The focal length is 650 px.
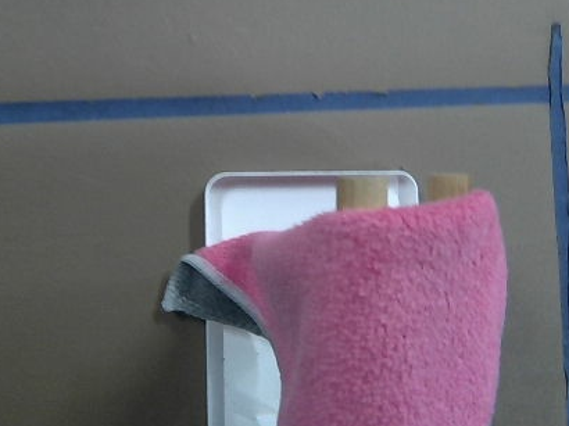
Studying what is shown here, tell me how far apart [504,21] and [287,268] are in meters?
0.218

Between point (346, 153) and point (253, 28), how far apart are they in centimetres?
7.7

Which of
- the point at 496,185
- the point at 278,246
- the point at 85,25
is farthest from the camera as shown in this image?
the point at 496,185

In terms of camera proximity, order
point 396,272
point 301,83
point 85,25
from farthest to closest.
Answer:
point 301,83
point 85,25
point 396,272

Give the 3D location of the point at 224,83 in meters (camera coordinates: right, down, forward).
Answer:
(-0.029, -0.063, 0.313)

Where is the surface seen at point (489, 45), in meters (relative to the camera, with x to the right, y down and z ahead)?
(0.109, -0.090, 0.340)

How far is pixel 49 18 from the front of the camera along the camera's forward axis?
0.972 ft

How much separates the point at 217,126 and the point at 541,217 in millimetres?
182

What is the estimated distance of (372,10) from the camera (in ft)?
1.071

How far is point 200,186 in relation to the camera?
31.2 centimetres

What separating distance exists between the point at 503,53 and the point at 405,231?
203 millimetres

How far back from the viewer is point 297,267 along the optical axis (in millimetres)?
196

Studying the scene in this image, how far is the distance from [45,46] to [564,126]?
27.0 cm

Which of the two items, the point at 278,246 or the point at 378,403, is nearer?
the point at 378,403

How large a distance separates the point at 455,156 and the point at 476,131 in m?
0.018

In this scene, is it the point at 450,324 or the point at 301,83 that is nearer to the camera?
the point at 450,324

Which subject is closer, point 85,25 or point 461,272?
point 461,272

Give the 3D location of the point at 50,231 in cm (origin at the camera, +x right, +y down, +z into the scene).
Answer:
(-10.7, 0.8, 30.0)

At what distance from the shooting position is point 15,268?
297 mm

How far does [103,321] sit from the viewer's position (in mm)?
306

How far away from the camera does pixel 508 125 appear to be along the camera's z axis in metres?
0.343

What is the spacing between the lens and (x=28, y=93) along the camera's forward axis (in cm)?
29.6

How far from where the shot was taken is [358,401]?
18.1 cm
